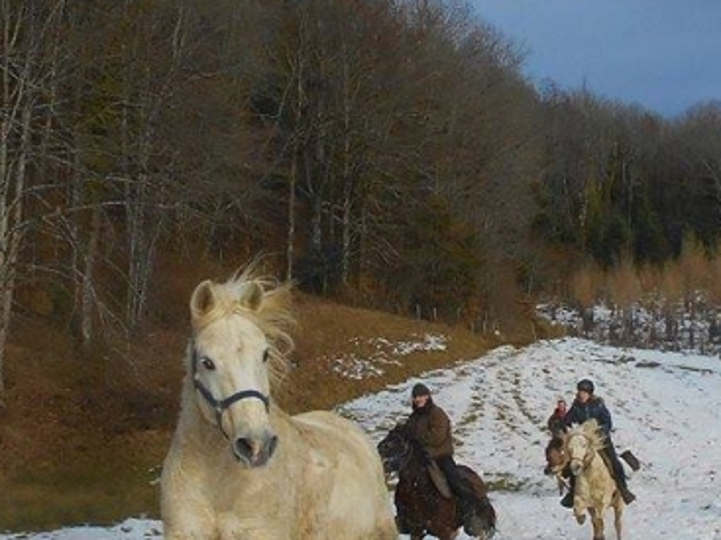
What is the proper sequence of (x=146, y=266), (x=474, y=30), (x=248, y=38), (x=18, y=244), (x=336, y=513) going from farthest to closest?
(x=474, y=30) > (x=248, y=38) > (x=146, y=266) > (x=18, y=244) > (x=336, y=513)

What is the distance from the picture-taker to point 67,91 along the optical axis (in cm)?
2861

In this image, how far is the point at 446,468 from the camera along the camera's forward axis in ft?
46.0

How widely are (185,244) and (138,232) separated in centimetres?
805

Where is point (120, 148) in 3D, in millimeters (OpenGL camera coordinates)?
(-6686, 3416, -29923)

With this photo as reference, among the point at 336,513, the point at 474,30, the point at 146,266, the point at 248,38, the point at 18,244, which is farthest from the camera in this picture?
the point at 474,30

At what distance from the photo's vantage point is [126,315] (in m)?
30.6

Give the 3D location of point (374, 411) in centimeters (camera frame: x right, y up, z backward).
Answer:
(44, -420, -2958)

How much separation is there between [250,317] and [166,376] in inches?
917

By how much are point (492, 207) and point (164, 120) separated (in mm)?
29278

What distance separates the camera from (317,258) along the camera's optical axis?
46951 mm

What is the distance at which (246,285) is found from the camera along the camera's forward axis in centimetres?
592

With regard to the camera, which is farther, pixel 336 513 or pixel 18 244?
pixel 18 244

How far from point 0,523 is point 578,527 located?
1033 centimetres

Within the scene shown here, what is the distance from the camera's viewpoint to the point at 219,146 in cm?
3292

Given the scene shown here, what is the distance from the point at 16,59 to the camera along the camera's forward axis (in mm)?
25131

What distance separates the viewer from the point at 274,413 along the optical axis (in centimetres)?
587

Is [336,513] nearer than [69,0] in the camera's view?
Yes

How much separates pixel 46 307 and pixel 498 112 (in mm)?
34340

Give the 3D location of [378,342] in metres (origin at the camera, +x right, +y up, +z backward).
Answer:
(0.71, -2.75, -37.76)

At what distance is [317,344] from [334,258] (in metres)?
13.1

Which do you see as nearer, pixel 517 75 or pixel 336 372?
pixel 336 372

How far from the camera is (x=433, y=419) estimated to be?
14075 millimetres
